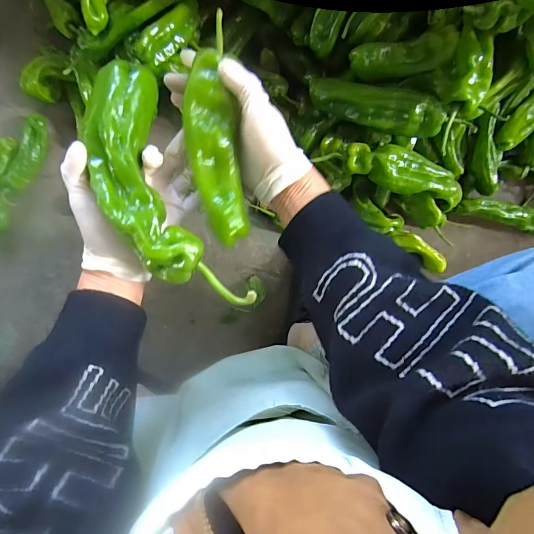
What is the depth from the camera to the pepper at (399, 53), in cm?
48.9
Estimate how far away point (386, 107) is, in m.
0.489
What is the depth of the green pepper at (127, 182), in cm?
32.3
